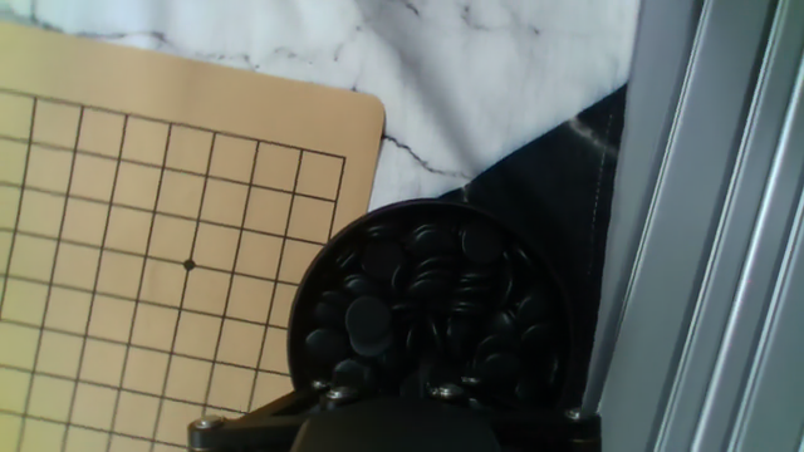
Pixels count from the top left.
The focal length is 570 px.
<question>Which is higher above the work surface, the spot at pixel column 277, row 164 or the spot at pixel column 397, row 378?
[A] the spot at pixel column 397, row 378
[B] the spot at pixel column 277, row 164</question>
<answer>A</answer>
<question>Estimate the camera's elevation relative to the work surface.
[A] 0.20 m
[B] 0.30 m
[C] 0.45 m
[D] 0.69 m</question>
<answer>B</answer>
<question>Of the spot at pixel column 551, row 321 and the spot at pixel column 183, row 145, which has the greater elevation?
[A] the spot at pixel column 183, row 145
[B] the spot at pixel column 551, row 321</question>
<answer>B</answer>
